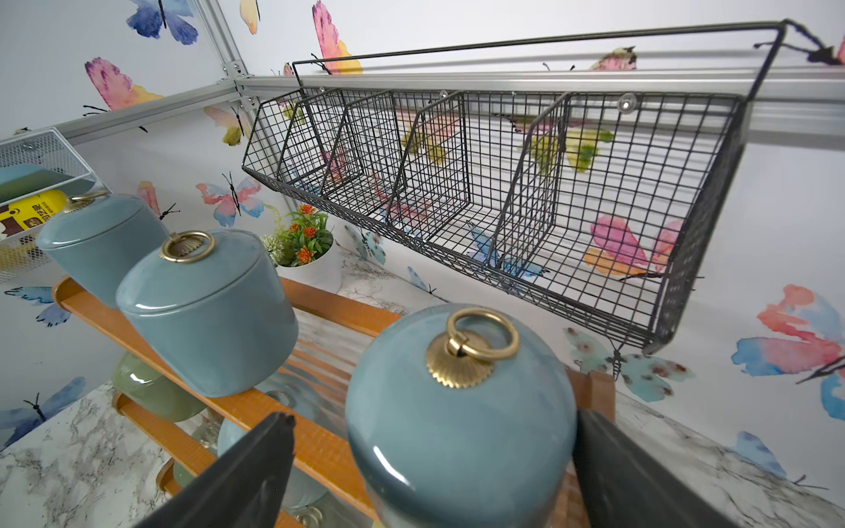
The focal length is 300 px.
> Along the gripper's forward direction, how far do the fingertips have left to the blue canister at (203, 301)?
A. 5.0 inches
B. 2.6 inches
B.
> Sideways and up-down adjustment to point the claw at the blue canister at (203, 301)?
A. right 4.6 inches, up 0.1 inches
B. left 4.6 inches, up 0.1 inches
B.
